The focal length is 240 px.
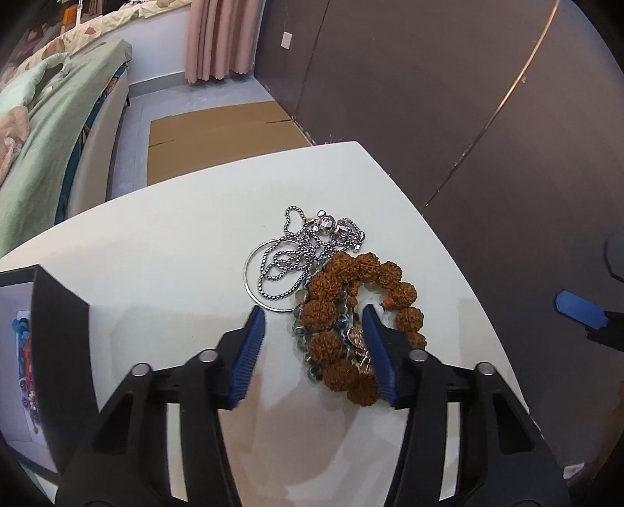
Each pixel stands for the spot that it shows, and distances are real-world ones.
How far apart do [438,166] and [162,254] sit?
60.2 centimetres

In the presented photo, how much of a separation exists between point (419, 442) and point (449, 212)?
603 millimetres

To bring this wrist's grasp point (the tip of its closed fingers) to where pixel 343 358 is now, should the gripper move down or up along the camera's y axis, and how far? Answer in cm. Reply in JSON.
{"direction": "down", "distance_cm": 2.3}

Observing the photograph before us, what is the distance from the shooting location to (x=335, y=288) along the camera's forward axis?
0.136m

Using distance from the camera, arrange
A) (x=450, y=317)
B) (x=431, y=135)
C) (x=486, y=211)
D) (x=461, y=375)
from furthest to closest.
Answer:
(x=431, y=135), (x=486, y=211), (x=450, y=317), (x=461, y=375)

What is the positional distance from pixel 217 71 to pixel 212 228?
58.20 inches

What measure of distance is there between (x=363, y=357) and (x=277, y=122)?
1137mm

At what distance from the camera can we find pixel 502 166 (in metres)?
0.366

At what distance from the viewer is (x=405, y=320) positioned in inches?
5.79

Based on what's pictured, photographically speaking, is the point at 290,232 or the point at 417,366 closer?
the point at 417,366

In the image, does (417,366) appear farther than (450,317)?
No

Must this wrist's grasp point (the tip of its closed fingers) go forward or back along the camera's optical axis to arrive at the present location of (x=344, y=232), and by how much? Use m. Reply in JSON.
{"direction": "forward", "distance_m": 0.050}

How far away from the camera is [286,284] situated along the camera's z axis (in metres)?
0.156

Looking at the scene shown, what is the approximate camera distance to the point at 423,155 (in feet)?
1.786

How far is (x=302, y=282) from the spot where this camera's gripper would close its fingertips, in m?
0.031

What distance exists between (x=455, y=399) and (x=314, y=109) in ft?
3.417

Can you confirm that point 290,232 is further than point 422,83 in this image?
No

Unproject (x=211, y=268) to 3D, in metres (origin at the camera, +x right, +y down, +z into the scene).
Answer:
(-0.067, 0.012, 0.148)

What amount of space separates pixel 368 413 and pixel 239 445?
80 mm

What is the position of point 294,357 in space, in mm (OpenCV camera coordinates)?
(-10, 64, 133)

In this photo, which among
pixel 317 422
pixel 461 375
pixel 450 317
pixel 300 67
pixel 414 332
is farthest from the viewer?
pixel 300 67

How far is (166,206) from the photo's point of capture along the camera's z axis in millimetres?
162

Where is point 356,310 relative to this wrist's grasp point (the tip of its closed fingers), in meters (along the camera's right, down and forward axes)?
(0.030, 0.005, 0.023)

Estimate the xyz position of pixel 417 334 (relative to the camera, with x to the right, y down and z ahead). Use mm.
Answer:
(70, 56, 141)

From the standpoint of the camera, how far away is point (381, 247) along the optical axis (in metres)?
0.187

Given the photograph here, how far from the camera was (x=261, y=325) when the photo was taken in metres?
0.101

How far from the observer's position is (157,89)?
1.030m
